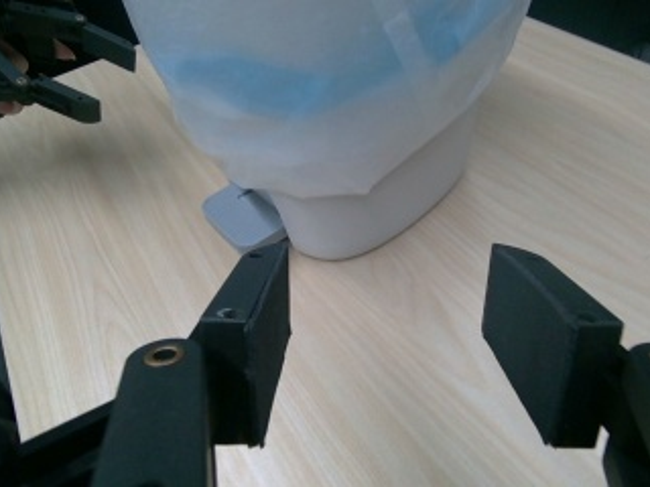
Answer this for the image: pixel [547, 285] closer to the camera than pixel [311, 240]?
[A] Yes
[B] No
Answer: [A] Yes
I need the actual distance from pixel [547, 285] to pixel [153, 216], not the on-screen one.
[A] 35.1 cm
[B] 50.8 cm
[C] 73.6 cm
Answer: [A] 35.1 cm
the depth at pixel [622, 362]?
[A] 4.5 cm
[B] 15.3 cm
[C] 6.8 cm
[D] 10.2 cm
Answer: [C] 6.8 cm
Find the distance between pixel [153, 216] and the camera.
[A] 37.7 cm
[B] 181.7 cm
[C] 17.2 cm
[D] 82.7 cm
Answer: [A] 37.7 cm
